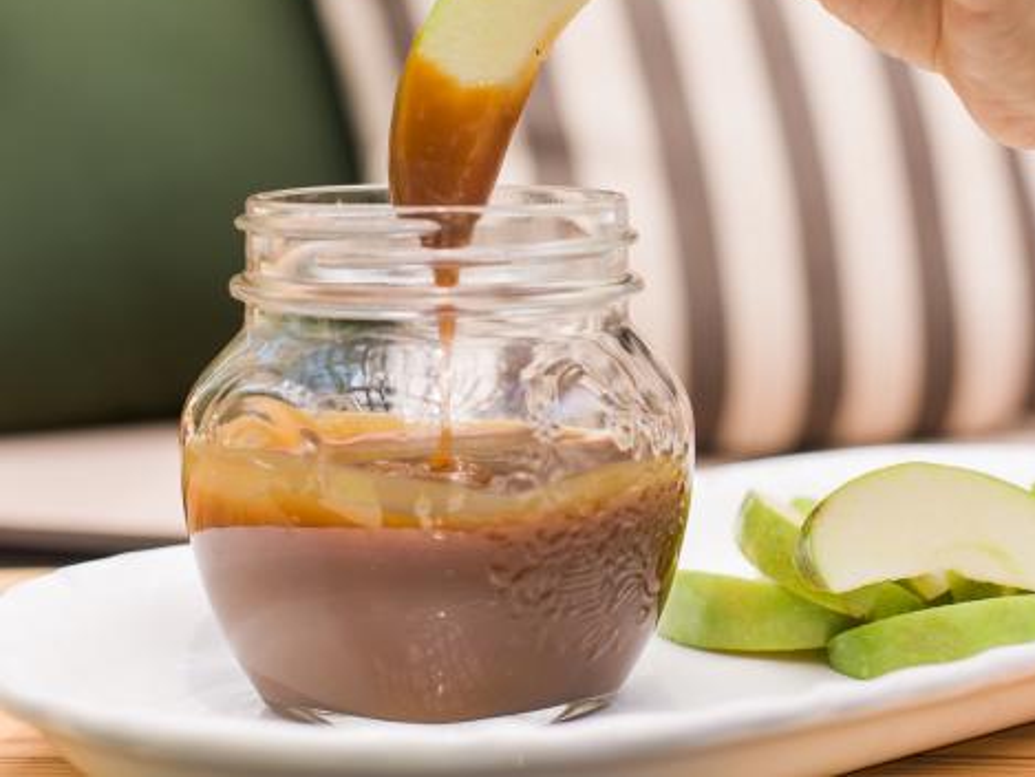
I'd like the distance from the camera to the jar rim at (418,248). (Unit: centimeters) 60.1
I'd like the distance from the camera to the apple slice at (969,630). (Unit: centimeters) 61.8
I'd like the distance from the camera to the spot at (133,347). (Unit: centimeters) 118.4
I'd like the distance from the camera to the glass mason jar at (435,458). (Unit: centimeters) 58.9
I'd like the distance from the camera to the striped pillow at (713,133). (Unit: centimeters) 118.4
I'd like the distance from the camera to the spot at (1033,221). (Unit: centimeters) 122.4
